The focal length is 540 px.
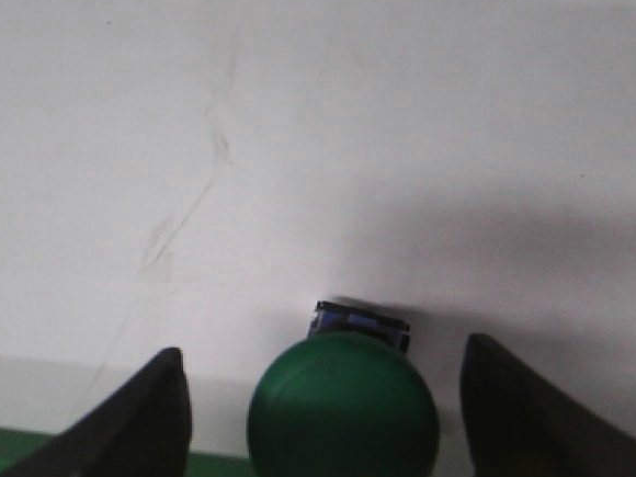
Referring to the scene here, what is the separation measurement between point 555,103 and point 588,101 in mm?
11

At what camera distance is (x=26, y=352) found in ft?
0.635

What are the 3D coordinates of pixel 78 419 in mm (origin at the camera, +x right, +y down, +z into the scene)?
(-83, 63, 190)

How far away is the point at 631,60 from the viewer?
0.184m

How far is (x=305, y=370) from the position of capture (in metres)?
0.111

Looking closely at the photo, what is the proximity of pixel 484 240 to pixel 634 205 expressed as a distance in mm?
50

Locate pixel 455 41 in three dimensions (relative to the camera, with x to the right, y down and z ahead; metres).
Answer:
(0.048, -0.069, 0.189)

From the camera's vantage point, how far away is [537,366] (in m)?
0.181

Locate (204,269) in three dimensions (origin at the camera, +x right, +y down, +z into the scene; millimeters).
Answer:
(-40, 11, 191)

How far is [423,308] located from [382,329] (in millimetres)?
31

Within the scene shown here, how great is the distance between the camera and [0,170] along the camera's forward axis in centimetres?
19.9

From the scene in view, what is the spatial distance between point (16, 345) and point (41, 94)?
0.091m

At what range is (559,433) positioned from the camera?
0.076 meters

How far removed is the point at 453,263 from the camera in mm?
185

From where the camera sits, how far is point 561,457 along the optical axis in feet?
0.236

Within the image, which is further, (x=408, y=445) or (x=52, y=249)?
(x=52, y=249)

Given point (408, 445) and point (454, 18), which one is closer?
point (408, 445)

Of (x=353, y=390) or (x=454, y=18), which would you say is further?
(x=454, y=18)

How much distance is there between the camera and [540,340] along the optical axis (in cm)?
18.2

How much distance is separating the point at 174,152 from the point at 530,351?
0.141 m

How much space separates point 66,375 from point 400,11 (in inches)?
6.84
